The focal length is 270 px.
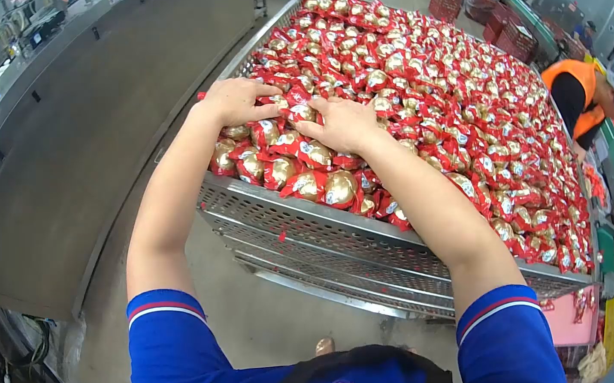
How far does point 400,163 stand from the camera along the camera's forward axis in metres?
0.30

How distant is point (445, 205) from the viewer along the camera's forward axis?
0.27 m

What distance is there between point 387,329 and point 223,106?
144.1 centimetres

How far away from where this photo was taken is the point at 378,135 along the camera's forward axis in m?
0.33

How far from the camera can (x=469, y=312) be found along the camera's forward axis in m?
0.20

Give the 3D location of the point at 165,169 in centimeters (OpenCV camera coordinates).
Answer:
(-17.4, -2.6, 29.2)

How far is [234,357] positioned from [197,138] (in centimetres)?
132.4

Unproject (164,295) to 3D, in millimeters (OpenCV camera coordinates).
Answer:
(-146, 107, 229)

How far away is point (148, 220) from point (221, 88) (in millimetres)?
221

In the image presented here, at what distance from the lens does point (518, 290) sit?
0.596 ft

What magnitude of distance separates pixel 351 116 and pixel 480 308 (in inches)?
11.28

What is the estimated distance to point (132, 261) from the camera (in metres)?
0.25

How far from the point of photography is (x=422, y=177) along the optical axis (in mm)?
287

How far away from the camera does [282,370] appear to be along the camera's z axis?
0.27 m

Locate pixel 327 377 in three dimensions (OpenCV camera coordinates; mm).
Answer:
(24, 216, 252)

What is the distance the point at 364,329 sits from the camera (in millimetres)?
1310
